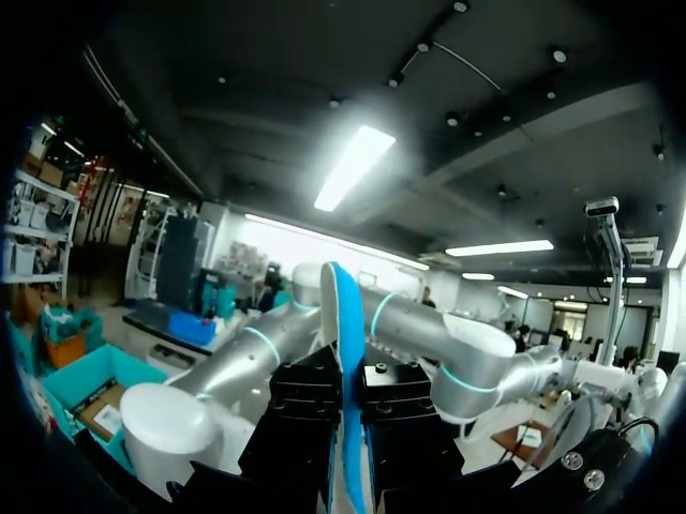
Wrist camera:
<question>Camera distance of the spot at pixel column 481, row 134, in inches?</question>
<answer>That's 64.8 inches.</answer>
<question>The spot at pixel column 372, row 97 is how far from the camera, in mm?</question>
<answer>Looks like 1851 millimetres.</answer>
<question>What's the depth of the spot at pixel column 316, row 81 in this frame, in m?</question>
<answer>Approximately 1.747 metres.</answer>
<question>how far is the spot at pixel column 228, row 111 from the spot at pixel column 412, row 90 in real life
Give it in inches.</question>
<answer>Estimated: 92.1 inches.</answer>
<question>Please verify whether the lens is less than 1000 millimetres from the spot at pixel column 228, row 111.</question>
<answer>No</answer>
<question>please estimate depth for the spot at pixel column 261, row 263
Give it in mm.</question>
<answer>It's 4945 millimetres away.</answer>
